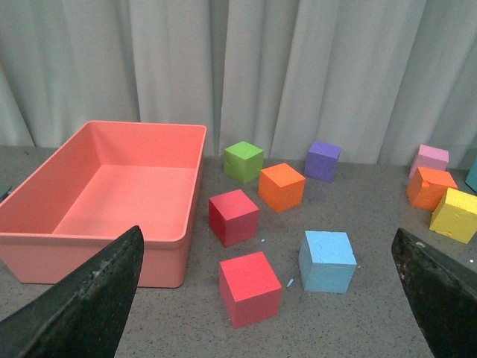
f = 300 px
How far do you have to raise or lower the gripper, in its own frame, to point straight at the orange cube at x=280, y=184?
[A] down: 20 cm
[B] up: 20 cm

A

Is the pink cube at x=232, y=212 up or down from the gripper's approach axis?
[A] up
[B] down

B

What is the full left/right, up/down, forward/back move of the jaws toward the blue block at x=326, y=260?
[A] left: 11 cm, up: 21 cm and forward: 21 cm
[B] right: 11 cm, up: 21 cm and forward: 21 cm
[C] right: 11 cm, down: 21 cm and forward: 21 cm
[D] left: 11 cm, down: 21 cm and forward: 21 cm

C

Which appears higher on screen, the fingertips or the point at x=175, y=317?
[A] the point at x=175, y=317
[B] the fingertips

B

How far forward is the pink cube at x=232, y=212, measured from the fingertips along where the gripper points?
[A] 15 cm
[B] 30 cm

B

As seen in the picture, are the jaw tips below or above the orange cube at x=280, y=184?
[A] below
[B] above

A

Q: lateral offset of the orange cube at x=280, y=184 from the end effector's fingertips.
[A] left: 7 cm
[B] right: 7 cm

B

